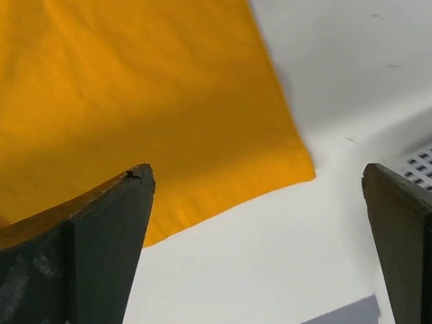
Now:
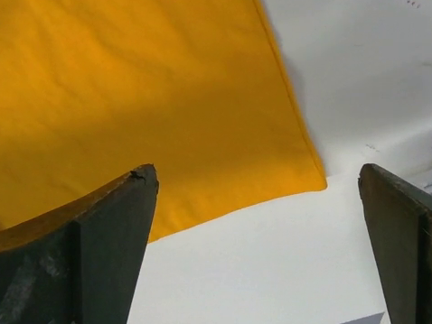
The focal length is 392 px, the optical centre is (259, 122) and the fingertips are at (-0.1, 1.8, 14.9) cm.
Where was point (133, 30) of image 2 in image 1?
[148, 47]
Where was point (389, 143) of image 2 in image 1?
[365, 136]
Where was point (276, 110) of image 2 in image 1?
[269, 111]
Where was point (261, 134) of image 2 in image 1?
[258, 133]
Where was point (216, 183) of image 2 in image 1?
[218, 180]
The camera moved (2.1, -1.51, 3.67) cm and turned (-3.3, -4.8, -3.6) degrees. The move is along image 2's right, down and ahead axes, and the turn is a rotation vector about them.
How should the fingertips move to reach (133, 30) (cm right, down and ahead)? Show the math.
Match in image 1: (148, 47)
Lens distortion: small
With the camera's turn undone = (148, 47) rotated by (3.3, 4.8, 3.6) degrees = (187, 19)
Disparity in x = 187 - 133 = 54 px
Pixels from centre = 187 - 259 = -72 px
Depth = (focal length * move right - pixels from centre * move ahead) / disparity = (392 * 2.1 - (-72) * 3.67) / 54 = (823.2 - (-264.24)) / 54 = 1087.44 / 54 = 20.1 cm
Right of the camera = (x - centre x) * depth / focal length = (133 - 259) * 20.1 / 392 = -6.5 cm
Down from the camera = (y - centre y) * depth / focal length = (30 - 122) * 20.1 / 392 = -4.7 cm
From the fingertips = (right, down, depth) - fingertips = (-6.5, -4.7, 20.1) - (-0.1, 1.8, 14.9) = (-6.4, -6.5, 5.2) cm
Would the fingertips close on that exact spot? no
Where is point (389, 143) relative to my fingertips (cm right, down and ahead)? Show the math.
Match in image 1: (365, 136)
Lens distortion: small
With the camera's turn undone = (365, 136) rotated by (3.3, 4.8, 3.6) degrees = (401, 121)
Disparity in y = 121 - 143 = -22 px
Pixels from centre = 121 - 122 = -1 px
Depth = (focal length * move down - pixels from centre * move ahead) / disparity = (392 * (-1.51) - (-1) * 3.67) / (-22) = (-591.92 - (-3.67)) / (-22) = -588.25 / (-22) = 26.7 cm
Right of the camera = (x - centre x) * depth / focal length = (389 - 259) * 26.7 / 392 = 8.9 cm
Down from the camera = (y - centre y) * depth / focal length = (143 - 122) * 26.7 / 392 = 1.4 cm
From the fingertips = (right, down, depth) - fingertips = (8.9, 1.4, 26.7) - (-0.1, 1.8, 14.9) = (9.0, -0.4, 11.8) cm
Would the fingertips close on that exact spot? no
